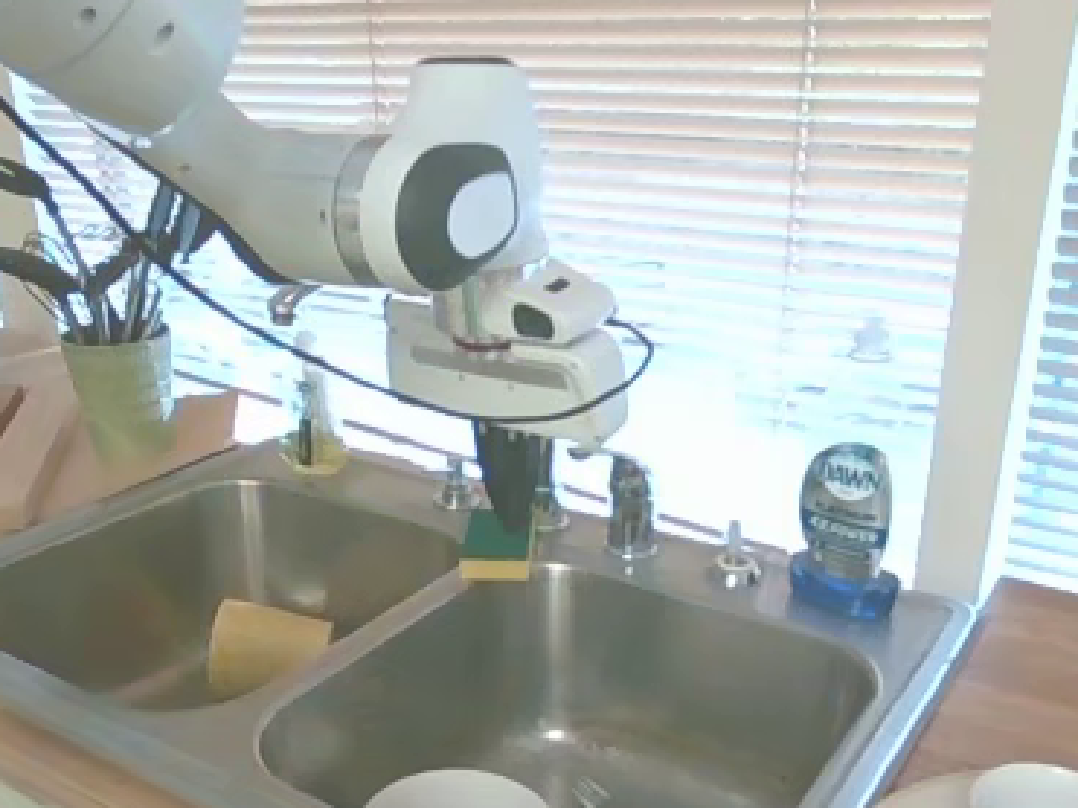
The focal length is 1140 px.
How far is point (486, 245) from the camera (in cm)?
69.3
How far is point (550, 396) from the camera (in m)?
0.79
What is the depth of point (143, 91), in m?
0.49
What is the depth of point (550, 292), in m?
0.77
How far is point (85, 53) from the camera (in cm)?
46.5
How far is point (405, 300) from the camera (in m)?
0.85
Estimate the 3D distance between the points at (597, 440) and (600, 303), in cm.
9.2
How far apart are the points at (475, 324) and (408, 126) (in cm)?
14.2
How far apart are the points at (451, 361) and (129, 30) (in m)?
0.40
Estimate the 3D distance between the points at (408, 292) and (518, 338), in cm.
10.2
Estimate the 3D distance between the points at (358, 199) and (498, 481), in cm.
27.2
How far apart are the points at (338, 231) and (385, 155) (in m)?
0.05
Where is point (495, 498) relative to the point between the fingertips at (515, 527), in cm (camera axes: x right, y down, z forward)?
-1.6, -2.2, -1.8
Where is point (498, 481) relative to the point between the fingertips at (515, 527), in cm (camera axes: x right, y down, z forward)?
-1.4, -3.5, -2.9
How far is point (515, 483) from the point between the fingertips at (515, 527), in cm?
5.1
